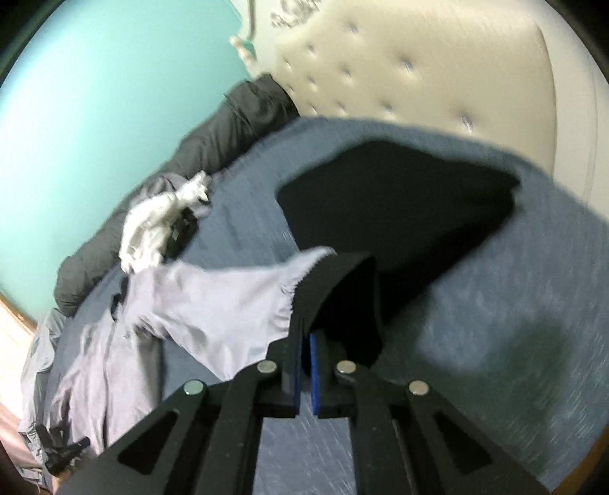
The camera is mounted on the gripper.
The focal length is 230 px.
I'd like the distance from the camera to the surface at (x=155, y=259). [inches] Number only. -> 22.6
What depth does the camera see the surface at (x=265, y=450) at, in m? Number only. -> 0.161
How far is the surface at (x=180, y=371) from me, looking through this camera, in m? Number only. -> 0.297
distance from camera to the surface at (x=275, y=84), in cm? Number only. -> 69.2
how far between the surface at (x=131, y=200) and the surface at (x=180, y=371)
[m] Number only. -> 1.007
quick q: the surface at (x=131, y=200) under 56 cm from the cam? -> No.
